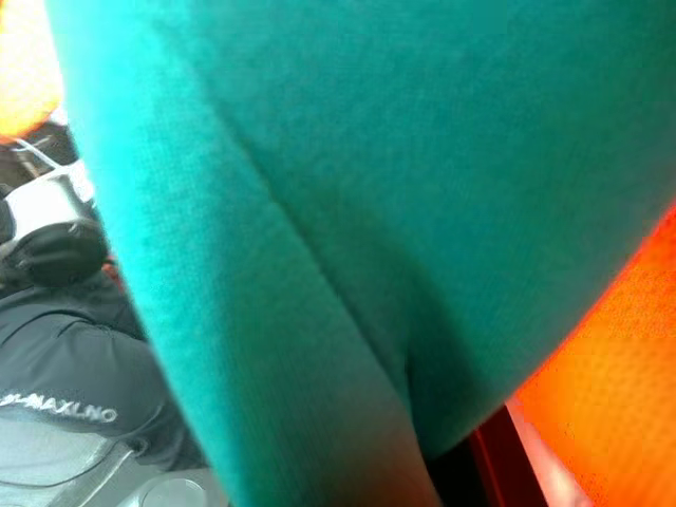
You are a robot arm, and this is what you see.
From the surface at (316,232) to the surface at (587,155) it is 4.3 cm.
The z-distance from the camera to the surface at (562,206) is 6.3 cm.
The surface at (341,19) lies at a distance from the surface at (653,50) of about 4.9 cm.
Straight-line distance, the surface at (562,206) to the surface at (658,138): 2.4 cm.
